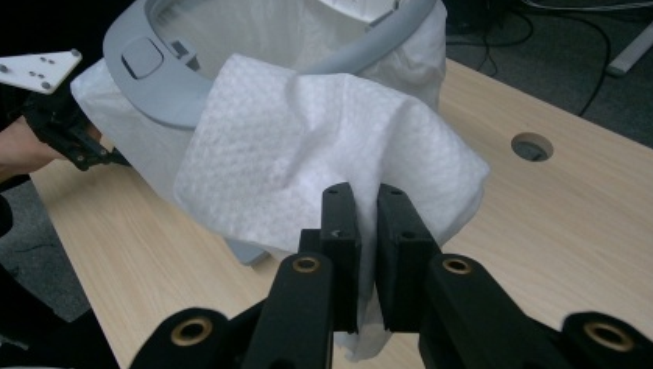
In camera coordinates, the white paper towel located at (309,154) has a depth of 4.8 inches.
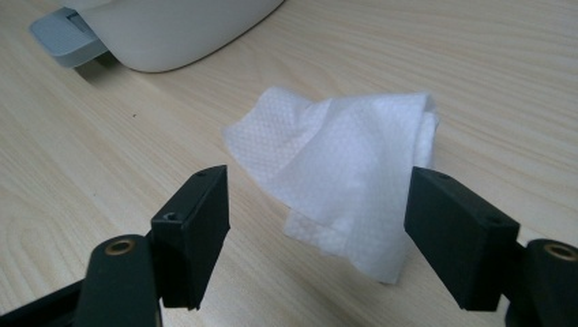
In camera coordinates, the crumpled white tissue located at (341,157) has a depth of 5.7 inches.
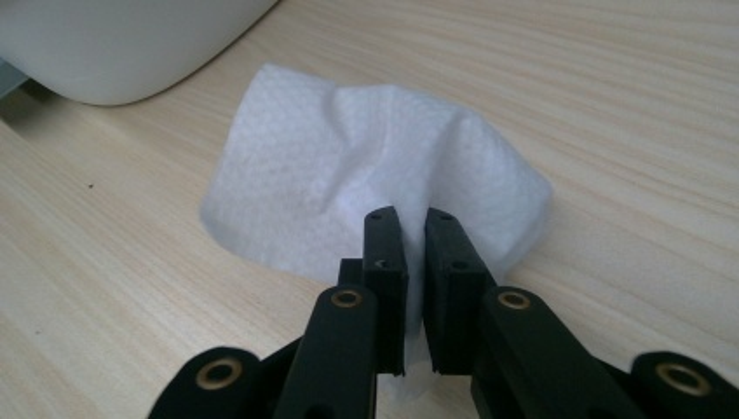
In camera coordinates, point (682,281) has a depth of 4.4 inches.
